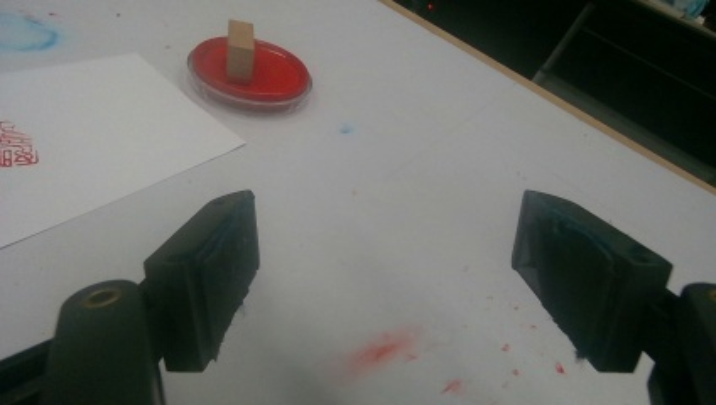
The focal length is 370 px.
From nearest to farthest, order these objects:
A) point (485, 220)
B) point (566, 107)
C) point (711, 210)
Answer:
1. point (485, 220)
2. point (711, 210)
3. point (566, 107)

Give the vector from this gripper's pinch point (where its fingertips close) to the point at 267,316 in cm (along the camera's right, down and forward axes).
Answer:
(-4.5, 3.9, 3.4)

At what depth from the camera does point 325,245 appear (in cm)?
17.9

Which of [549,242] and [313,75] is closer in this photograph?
[549,242]

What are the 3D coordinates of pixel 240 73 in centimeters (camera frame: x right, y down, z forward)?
(-7.2, -8.0, 22.6)

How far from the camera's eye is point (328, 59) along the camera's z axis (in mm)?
319

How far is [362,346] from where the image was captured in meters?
0.149

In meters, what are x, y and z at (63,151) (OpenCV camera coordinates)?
(-0.138, -0.024, 0.171)

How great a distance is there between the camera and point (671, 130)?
136.6 cm

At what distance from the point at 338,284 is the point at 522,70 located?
174.4cm

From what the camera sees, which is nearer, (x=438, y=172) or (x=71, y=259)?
(x=71, y=259)

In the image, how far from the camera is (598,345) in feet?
0.233

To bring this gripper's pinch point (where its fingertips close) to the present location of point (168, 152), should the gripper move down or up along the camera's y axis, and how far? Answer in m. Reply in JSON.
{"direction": "up", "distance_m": 0.032}

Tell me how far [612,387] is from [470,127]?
0.207 meters

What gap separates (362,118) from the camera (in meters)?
0.268

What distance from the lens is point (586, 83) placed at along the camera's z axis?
146.3 cm

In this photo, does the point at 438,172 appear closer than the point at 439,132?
Yes

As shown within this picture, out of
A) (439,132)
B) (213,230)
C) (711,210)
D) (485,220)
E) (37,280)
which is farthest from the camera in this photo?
(711,210)

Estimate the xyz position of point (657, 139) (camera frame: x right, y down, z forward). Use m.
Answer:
(1.155, -0.242, 1.400)

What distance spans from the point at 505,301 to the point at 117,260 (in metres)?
0.179

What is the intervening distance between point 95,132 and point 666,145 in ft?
5.886

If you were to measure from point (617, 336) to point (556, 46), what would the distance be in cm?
173.0

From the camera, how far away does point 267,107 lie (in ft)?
0.745

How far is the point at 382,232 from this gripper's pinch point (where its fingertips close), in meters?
0.085

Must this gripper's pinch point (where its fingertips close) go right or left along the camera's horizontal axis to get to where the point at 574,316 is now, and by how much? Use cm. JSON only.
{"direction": "right", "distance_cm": 3.7}

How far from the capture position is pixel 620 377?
178mm

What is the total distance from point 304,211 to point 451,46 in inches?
13.70
